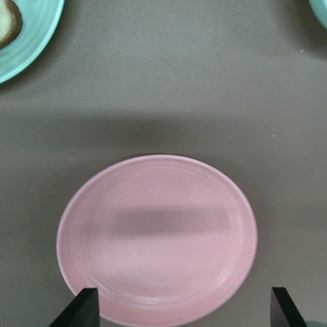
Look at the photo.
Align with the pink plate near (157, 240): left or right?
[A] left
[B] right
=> [A] left
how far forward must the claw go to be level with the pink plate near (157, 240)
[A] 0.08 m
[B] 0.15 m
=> [B] 0.15 m
